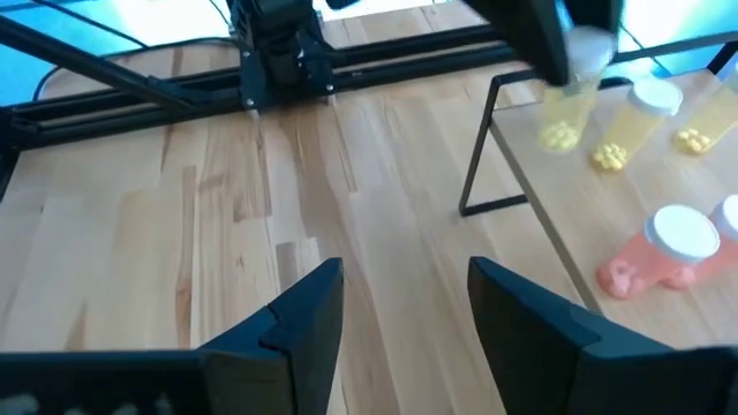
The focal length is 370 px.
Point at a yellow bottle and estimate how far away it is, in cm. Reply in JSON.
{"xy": [652, 105], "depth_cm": 21.3}
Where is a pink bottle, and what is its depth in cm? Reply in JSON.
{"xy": [662, 254], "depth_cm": 16.9}
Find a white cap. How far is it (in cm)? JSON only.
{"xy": [680, 231], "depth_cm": 16.5}
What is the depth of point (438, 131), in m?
0.481
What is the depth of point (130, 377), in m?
0.035
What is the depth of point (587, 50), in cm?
17.7
